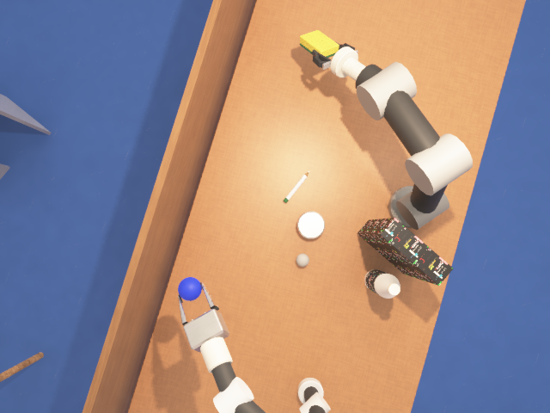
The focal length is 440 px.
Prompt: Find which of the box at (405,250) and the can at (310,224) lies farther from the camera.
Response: the can

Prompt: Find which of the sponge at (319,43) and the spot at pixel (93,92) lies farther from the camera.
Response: the spot at pixel (93,92)

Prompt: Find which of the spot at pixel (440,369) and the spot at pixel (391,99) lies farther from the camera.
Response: the spot at pixel (440,369)

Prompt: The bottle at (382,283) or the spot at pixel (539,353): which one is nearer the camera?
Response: the bottle at (382,283)

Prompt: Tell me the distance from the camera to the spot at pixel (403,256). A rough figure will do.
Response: 1.1 m

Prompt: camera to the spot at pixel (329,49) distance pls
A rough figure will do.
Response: 1.2 m

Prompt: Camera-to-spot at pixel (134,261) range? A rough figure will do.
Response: 1.1 m

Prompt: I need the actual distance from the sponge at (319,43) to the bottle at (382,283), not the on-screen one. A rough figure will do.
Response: 0.7 m

